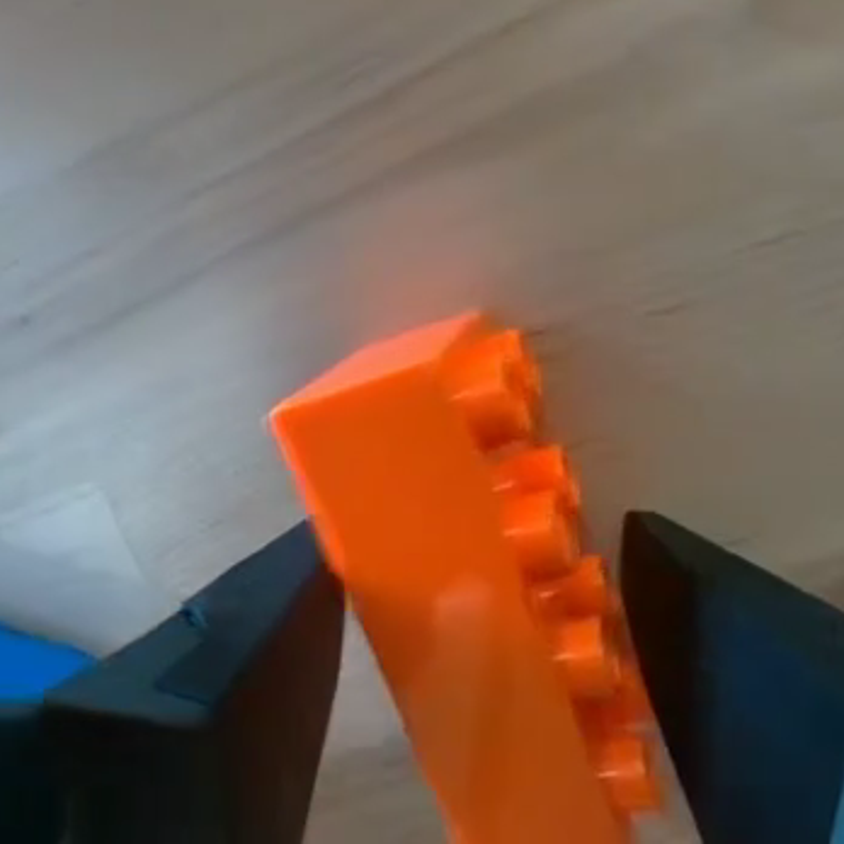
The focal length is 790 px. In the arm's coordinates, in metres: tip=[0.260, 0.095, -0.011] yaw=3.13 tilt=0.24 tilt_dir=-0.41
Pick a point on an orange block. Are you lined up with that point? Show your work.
Orange block: pixel (471, 554)
Spot straight below the gripper: (499, 551)
Error right in the picture ≈ 0.000 m
Error up in the picture ≈ 0.012 m
Picture right, in the arm's axes = (cos(yaw), sin(yaw)) = (cos(3.13), sin(3.13)) = (-1.000, 0.012)
Picture up, in the arm's axes = (-sin(yaw), cos(yaw)) = (-0.012, -1.000)
Move = error right × picture right + error up × picture up = 0.000 × (-1.000, 0.012) + 0.012 × (-0.012, -1.000) = (0.000, -0.012) m
Goal = tip + move = (0.260, 0.095) + (0.000, -0.012) = (0.260, 0.083) m
Length of the move = √(0.000² + (-0.012)²) = 0.012 m
Lined up (within 0.02 m)? 0.012 < 0.02, so yes
